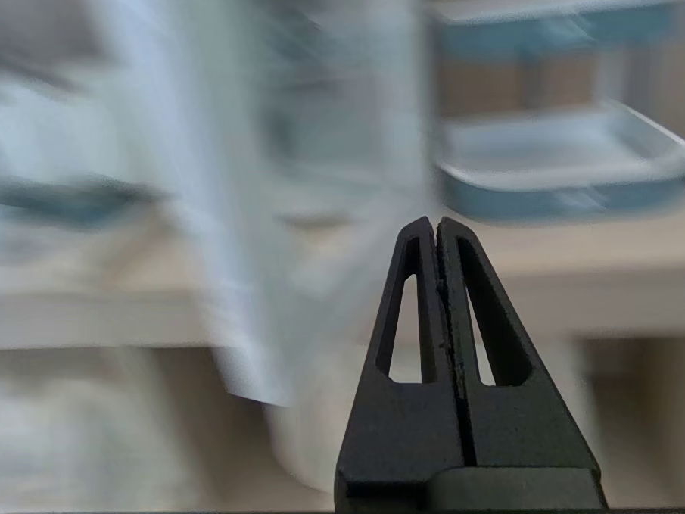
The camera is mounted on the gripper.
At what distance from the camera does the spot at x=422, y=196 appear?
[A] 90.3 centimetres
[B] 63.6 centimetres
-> B
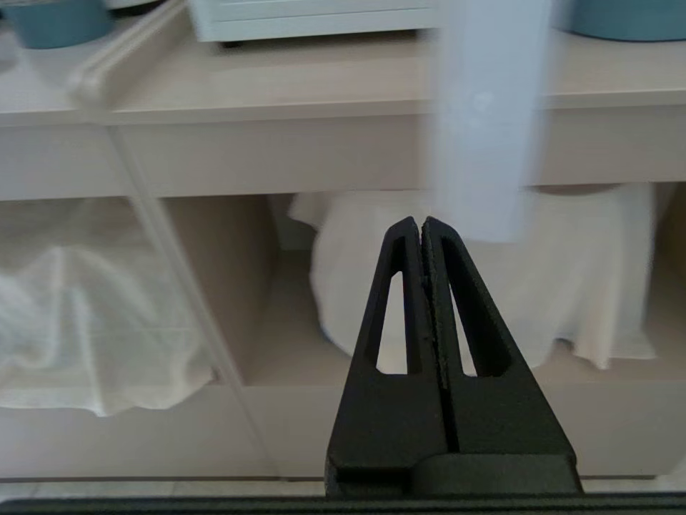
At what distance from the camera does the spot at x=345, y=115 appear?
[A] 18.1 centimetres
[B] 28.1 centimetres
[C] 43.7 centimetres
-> C
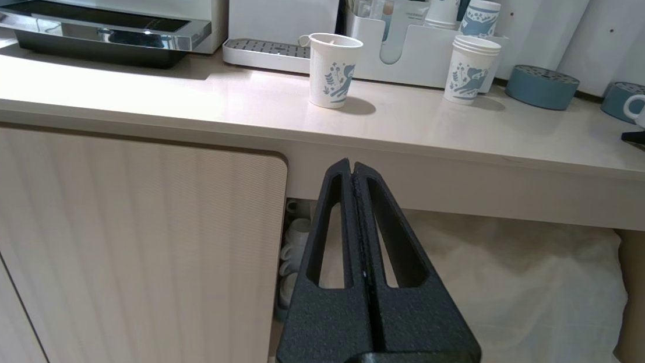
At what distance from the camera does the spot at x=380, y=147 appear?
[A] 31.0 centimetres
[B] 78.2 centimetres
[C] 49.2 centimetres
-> C
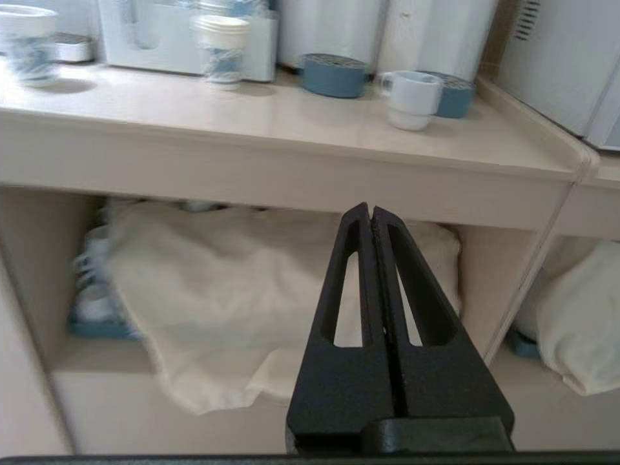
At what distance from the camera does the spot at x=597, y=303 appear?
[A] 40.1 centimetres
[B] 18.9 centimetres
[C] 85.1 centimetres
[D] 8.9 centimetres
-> C
